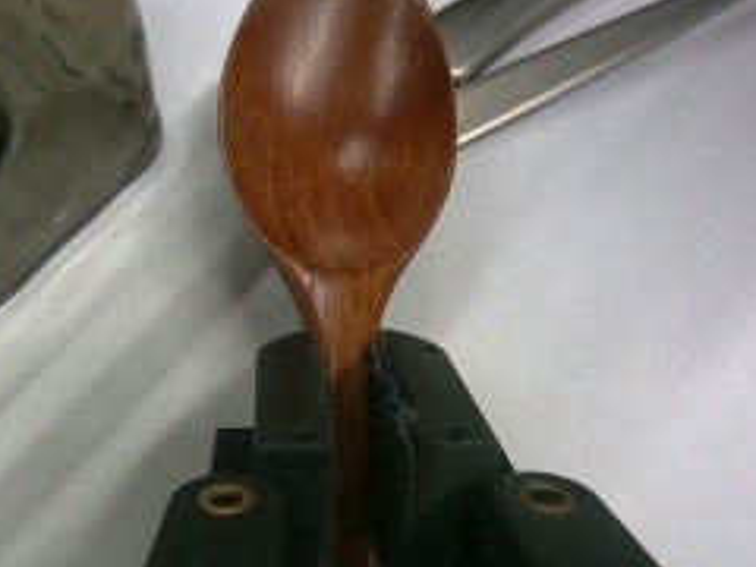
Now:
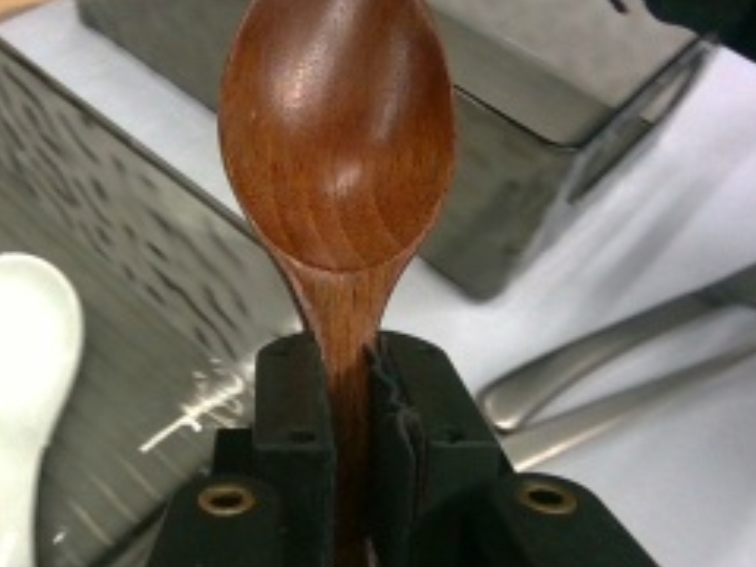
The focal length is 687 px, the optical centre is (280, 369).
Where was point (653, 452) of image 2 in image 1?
[682, 101]
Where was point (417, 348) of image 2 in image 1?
on the gripper
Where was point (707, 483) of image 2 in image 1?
out of view
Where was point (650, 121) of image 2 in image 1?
out of view
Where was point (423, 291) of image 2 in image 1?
out of view
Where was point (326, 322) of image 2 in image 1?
moved
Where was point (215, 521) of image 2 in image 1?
on the gripper
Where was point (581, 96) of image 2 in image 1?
out of view
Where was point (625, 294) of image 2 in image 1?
out of view
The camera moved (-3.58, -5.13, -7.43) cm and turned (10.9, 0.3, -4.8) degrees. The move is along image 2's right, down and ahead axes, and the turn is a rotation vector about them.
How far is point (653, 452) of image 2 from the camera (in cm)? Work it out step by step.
Match in image 1: (682, 101)
Lens distortion: small
With the camera's turn undone = (682, 101) rotated by (-10.9, -0.3, 4.8) degrees = (672, 275)
Shift in y = 275 - 452 = -177 px
Pixels from centre = 275 - 369 = -94 px
Depth = (focal length * move down - pixels from centre * move ahead) / shift = (687 * (-5.13) - (-94) * (-7.43)) / (-177) = (-3524.31 - 698.42) / (-177) = -4222.73 / (-177) = 23.9 cm
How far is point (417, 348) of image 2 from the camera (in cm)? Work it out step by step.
Match in image 1: it moves with the camera, so can't triangulate
Estimated depth ≈ 9.8 cm
